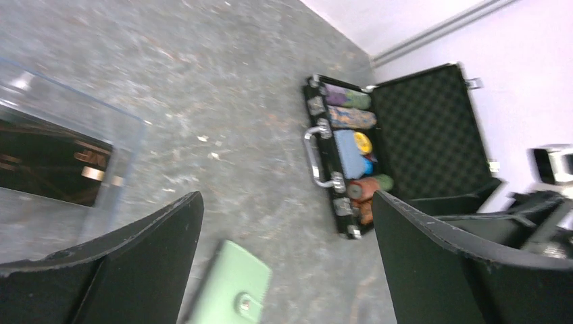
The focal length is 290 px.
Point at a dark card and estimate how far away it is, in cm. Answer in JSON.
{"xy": [54, 160], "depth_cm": 22.7}
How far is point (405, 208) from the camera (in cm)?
12.0
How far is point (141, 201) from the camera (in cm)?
28.1
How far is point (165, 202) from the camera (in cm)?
29.9
